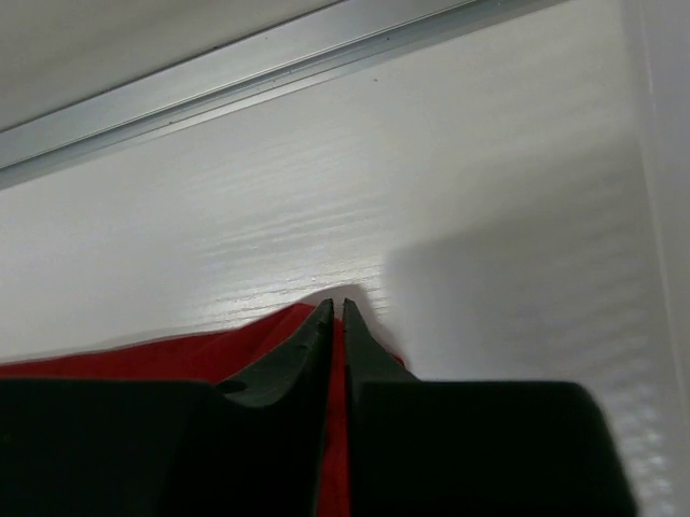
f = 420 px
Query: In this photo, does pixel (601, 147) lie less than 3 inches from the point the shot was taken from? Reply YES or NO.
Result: NO
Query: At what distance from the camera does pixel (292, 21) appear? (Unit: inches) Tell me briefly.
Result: Maybe 7.9 inches.
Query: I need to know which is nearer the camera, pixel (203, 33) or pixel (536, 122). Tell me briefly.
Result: pixel (536, 122)
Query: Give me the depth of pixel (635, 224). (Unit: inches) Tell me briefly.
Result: 6.7 inches.
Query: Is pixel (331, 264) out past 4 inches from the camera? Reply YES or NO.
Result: YES
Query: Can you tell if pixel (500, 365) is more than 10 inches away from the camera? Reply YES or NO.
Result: NO
